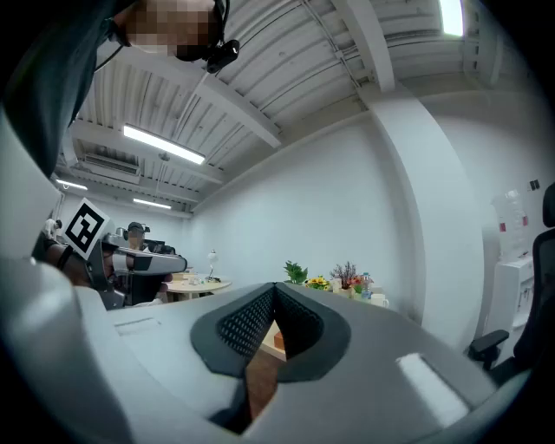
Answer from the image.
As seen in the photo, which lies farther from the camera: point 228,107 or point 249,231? point 249,231
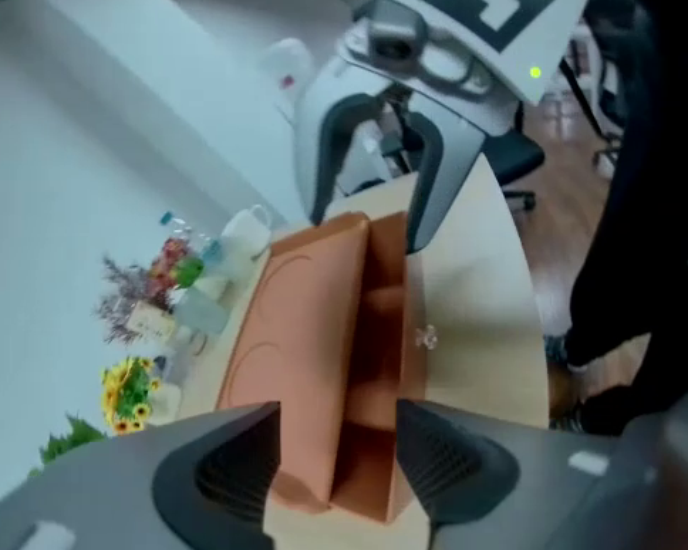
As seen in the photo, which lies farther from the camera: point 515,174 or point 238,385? point 515,174
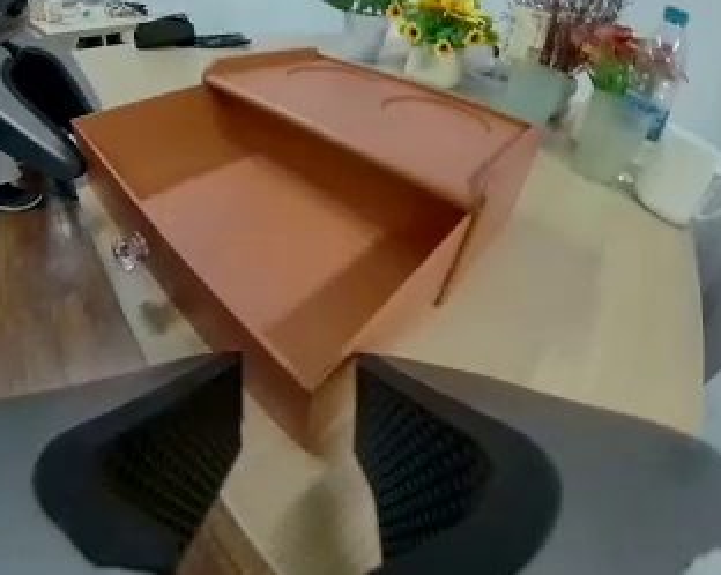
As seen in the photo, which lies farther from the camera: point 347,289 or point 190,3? point 190,3
